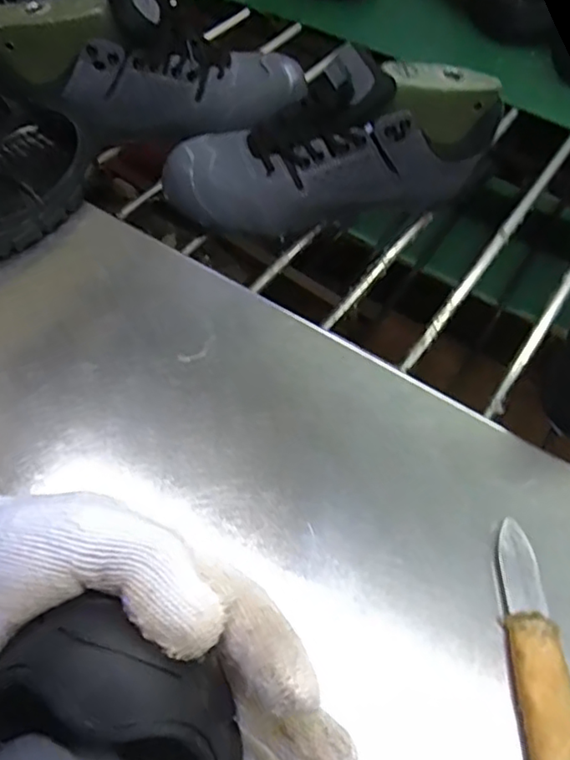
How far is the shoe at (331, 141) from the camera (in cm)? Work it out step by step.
Edge pixels: (161, 175), (502, 111)
Actual size parallel to the image plane ≈ 29.0 cm
Size in pixels = √((502 - 161)² + (175 - 111)²) = 347 px
Focal length ≈ 600 px
Depth = focal length · actual size / size in pixels = 600 · 29.0 / 347 = 50.1 cm
